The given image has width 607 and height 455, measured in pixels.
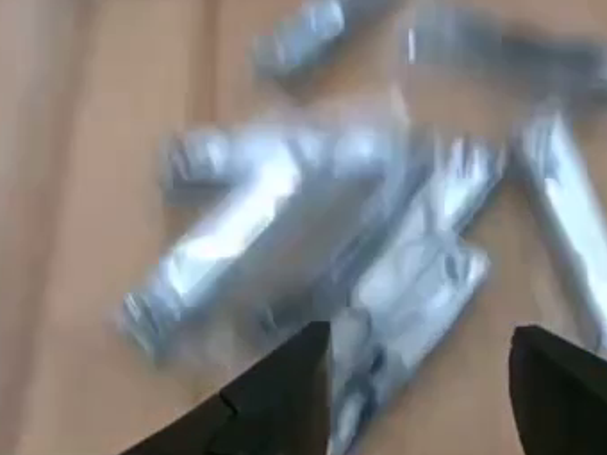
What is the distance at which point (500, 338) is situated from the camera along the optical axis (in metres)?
0.149

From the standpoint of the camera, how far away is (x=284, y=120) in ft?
0.640

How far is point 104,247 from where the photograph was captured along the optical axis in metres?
0.181

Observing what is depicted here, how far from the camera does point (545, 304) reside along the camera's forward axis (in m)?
0.152

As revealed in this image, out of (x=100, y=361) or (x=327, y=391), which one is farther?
(x=100, y=361)

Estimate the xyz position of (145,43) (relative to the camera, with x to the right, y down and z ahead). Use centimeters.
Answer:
(-5.8, -6.8, 22.3)

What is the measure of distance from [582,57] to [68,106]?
0.176 metres

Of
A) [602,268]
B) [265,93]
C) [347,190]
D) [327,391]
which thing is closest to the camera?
[327,391]

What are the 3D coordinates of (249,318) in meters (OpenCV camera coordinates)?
(-0.015, 0.025, 0.163)

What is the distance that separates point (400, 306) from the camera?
5.97 inches

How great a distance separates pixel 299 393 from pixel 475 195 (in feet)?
0.357

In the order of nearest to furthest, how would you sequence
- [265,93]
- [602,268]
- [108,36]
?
[602,268]
[265,93]
[108,36]

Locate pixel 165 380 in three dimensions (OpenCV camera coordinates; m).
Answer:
(-0.037, 0.041, 0.157)

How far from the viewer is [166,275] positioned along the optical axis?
0.549 ft

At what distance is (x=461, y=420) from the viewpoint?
0.141m

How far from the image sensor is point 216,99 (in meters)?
0.205

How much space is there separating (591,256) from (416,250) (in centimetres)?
4.8

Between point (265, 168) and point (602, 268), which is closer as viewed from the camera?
point (602, 268)

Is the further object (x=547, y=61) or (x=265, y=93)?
(x=265, y=93)

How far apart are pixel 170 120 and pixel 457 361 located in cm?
12.4

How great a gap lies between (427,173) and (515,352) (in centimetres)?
8.3

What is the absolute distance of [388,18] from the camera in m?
0.213

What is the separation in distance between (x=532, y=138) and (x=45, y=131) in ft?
0.536
